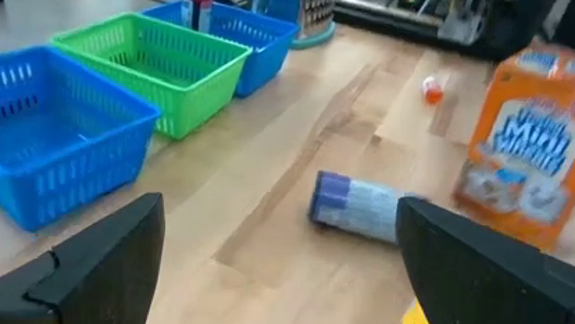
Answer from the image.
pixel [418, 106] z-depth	55.1 centimetres
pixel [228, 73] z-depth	43.4 centimetres
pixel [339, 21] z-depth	76.9 centimetres
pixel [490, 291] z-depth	7.8 centimetres
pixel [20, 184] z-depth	27.3 centimetres
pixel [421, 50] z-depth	67.5 centimetres
